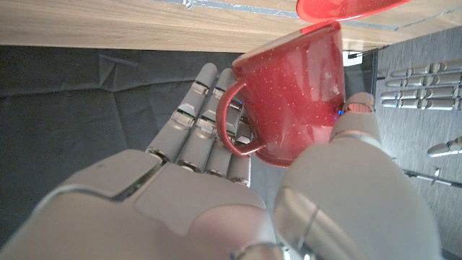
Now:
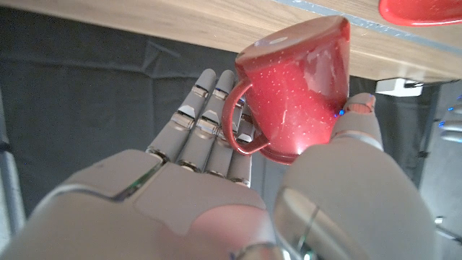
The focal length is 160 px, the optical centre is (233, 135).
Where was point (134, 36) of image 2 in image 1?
[83, 52]
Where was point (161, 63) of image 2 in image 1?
[119, 76]
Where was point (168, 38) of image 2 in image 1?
[121, 49]
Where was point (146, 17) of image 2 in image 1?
[92, 34]
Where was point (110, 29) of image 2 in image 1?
[53, 48]
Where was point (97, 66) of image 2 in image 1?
[48, 91]
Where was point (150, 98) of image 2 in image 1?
[115, 113]
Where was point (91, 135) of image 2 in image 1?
[59, 163]
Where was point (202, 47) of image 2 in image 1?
[159, 51]
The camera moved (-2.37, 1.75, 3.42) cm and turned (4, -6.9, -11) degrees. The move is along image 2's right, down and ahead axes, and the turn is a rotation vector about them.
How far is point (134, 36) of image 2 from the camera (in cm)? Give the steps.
In image 1: (83, 52)
Lens distortion: small, but non-square pixels can throw off triangulation
Estimated depth ≈ 46.0 cm
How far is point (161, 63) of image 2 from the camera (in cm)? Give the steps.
In image 1: (119, 76)
Lens distortion: small, but non-square pixels can throw off triangulation
Estimated depth ≈ 48.4 cm
